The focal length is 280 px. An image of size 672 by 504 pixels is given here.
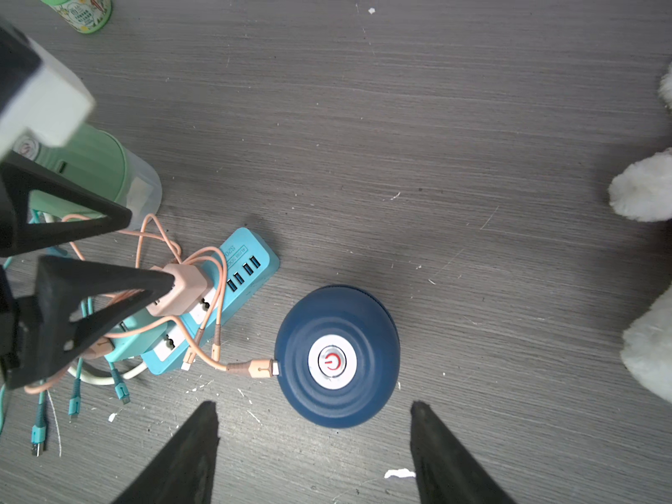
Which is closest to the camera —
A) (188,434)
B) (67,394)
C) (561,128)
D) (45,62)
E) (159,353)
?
(188,434)

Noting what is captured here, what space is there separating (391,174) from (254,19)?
0.841 feet

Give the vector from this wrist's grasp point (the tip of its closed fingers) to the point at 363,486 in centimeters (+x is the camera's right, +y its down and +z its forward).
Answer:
(2.8, 15.1, 16.6)

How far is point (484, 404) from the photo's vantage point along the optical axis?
10.20 inches

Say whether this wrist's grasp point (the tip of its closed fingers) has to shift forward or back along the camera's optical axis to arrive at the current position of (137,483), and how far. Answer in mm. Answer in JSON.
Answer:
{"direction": "back", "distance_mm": 34}

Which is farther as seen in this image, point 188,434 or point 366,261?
point 366,261

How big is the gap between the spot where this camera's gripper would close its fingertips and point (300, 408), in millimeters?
86

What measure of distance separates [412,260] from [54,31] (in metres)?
0.571

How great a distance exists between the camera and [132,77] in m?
0.359

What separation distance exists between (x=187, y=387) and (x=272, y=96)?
317 millimetres

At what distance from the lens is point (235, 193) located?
0.318 m

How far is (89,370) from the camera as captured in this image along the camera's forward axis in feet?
1.005

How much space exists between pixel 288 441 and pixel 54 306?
0.727ft

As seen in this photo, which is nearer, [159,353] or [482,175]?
[159,353]

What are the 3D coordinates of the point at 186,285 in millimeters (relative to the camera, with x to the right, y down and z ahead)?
(-125, 26, 230)

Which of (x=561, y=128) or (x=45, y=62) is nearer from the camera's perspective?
(x=45, y=62)

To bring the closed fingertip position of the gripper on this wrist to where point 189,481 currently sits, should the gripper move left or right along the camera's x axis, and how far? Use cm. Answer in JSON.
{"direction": "left", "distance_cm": 3.6}

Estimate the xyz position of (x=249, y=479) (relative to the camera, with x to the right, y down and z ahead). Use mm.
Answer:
(-86, 208, 273)

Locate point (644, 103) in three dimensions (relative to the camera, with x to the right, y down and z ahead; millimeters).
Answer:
(294, -132, 281)

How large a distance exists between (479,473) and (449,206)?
255mm

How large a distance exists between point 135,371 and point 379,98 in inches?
14.98

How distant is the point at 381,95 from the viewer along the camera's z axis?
315 millimetres

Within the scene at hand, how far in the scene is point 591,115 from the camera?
0.936 ft

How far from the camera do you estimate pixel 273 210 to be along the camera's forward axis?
1.017ft

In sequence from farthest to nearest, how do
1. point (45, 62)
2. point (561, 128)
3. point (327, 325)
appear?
point (561, 128), point (327, 325), point (45, 62)

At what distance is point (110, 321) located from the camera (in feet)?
0.580

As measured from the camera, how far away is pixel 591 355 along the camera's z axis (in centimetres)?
25.5
